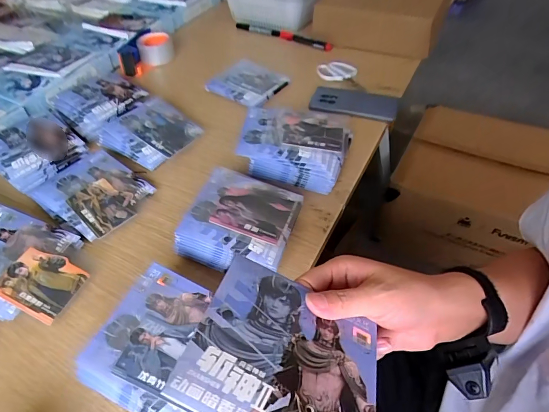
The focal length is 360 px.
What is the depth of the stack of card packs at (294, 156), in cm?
59.2
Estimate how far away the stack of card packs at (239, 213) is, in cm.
49.2
